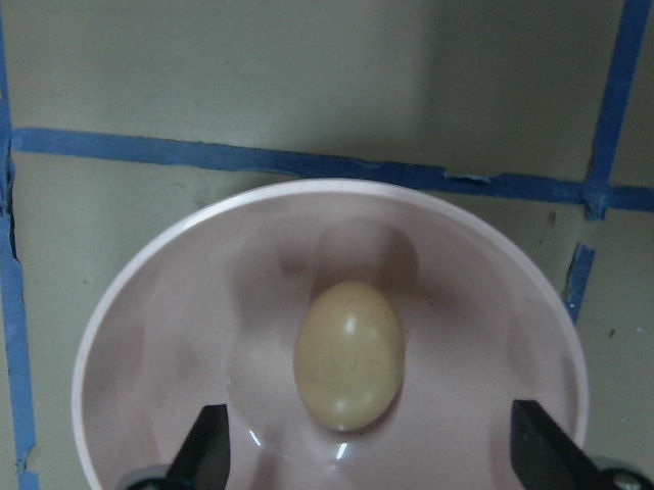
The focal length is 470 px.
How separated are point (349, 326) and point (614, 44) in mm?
144

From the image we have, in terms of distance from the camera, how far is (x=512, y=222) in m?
0.194

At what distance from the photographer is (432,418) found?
0.643 ft

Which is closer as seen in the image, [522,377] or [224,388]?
[522,377]

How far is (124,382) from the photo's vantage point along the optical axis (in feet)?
0.521

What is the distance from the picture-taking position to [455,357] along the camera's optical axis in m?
0.189

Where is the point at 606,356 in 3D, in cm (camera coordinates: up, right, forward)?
(-4.9, 12.4, 21.1)

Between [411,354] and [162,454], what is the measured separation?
103 millimetres

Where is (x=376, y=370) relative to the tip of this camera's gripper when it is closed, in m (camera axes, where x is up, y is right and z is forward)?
(0.013, 0.004, 0.009)

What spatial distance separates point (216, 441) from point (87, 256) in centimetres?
10.9

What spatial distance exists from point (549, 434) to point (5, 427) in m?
0.233

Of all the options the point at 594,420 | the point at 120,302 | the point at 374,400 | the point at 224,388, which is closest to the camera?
the point at 120,302

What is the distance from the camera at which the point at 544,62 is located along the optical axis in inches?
7.00

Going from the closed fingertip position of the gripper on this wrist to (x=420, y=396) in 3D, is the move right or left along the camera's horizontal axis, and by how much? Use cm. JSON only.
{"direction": "right", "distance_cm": 2.6}

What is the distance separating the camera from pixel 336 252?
186 millimetres

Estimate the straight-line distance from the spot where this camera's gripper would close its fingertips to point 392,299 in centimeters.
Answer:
5.1

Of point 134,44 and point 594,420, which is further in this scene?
point 594,420

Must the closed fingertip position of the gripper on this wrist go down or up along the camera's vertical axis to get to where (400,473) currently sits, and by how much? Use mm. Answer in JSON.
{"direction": "down", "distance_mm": 37}

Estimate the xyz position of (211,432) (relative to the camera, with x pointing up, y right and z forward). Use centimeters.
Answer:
(-5.0, -3.2, 12.8)

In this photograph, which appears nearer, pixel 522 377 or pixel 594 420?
pixel 522 377

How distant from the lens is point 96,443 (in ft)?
0.482

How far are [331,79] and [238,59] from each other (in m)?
0.035

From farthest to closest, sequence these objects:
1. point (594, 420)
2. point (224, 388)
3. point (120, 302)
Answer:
point (594, 420)
point (224, 388)
point (120, 302)

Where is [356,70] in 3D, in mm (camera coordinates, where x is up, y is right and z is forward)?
(66, 10, 179)

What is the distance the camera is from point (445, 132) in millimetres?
185

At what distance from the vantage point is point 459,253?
0.548ft

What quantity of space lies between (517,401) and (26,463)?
8.91 inches
